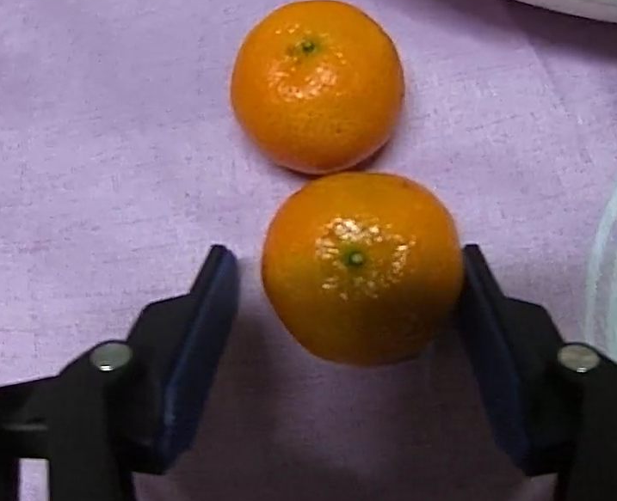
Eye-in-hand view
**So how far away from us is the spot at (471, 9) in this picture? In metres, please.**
0.157 m.

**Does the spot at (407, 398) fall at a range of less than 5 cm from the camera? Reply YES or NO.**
NO.

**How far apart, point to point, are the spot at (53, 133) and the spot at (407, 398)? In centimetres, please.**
13.4 cm.

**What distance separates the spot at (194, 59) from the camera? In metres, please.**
0.165 m.

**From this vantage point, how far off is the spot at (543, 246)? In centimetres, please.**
12.7 cm.

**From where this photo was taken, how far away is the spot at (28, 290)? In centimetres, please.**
13.9 cm.

